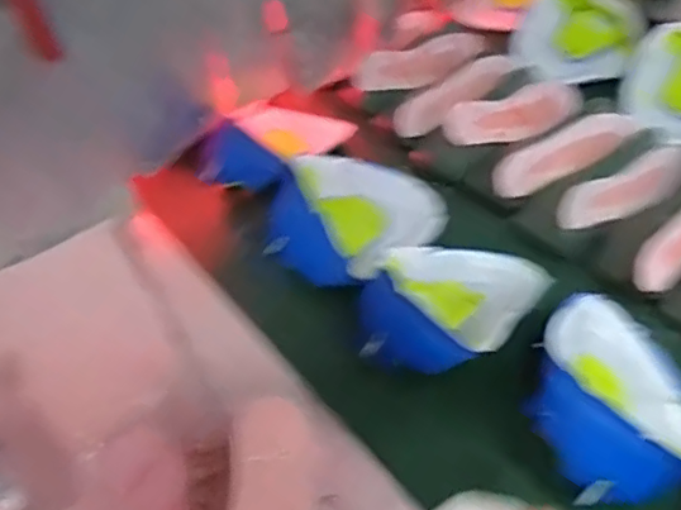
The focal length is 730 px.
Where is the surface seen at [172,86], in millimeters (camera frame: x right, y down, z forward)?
(-194, -196, 842)

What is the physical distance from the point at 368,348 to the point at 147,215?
0.355 metres

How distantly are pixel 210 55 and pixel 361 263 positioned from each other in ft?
1.005

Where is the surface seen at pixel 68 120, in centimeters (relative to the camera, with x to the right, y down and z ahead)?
(-28.5, -14.2, 76.7)

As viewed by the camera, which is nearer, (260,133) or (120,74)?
(120,74)

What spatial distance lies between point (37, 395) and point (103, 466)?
0.335 ft

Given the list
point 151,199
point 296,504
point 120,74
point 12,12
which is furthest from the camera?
point 151,199

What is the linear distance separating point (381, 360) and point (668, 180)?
41.3 cm

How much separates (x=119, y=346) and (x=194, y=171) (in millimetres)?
285

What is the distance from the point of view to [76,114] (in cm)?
76.9

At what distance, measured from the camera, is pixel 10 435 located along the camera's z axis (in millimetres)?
688

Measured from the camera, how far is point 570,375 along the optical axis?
0.599m

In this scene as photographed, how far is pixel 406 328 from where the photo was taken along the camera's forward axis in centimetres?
70.5

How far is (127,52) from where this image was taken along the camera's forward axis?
30.39 inches

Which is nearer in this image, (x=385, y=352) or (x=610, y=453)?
(x=610, y=453)

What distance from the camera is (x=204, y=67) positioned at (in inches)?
33.76

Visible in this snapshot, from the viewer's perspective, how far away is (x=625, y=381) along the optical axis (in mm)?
667

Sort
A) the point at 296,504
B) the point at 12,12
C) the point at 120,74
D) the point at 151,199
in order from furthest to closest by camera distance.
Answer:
the point at 151,199 > the point at 120,74 > the point at 12,12 > the point at 296,504

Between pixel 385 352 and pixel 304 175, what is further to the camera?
pixel 304 175

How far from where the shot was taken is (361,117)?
40.81 inches

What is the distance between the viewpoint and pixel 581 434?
0.594m

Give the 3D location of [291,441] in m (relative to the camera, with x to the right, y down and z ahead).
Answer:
(-0.037, 0.143, 0.571)

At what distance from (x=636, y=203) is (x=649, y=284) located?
5.43 inches
